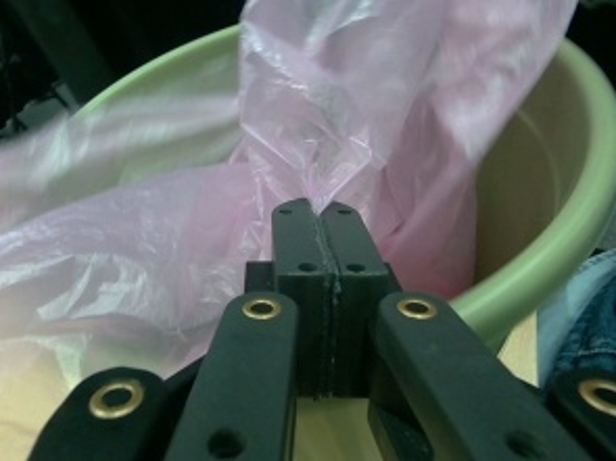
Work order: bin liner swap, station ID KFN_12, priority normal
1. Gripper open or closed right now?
Closed, pinching the film
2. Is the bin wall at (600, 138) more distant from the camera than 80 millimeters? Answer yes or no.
yes
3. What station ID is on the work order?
KFN_12
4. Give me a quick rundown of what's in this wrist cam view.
A black gripper is pinching a thin, translucent pink plastic bag in front of a light green round bin. The bag spreads off to the left and up over the bin's rim. Some blue denim-like fabric shows at the right edge, and the background is dark.
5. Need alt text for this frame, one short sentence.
A black robotic gripper holds a pink plastic bag at a pale green bin.
